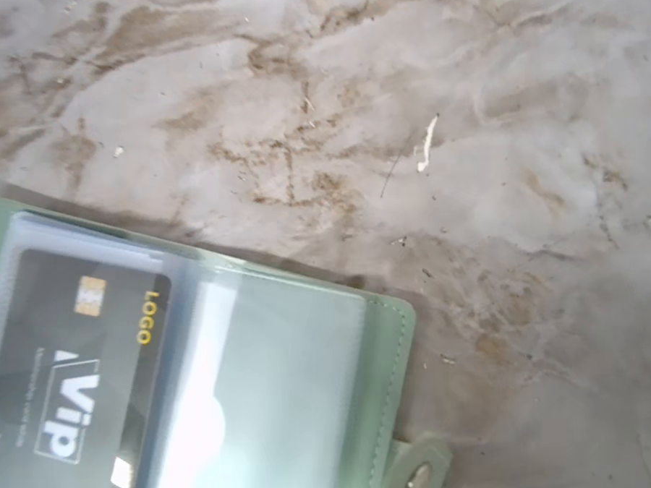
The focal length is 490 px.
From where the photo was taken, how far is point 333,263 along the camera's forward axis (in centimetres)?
16.3

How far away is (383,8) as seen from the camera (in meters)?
0.172

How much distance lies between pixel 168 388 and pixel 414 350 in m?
0.080

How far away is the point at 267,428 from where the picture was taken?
15.4 cm

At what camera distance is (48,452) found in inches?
6.01

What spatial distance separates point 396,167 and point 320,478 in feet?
0.319

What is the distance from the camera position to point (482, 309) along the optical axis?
15.6 cm

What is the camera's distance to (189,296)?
0.158 m

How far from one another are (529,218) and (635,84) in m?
0.054

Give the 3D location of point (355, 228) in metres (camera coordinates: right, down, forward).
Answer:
(0.010, -0.005, 0.164)

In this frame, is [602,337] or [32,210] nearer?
[602,337]

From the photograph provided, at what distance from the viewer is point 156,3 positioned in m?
0.182

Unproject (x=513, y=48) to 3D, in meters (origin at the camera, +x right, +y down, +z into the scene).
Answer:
(0.064, -0.062, 0.165)

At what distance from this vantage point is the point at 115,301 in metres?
0.156

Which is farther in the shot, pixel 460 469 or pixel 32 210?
pixel 32 210

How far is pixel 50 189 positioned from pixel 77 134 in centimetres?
2.1

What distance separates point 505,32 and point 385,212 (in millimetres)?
71

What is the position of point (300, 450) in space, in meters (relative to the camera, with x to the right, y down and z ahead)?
(-0.008, 0.061, 0.153)

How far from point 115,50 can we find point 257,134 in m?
0.063

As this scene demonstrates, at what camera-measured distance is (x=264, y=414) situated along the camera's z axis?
0.507ft
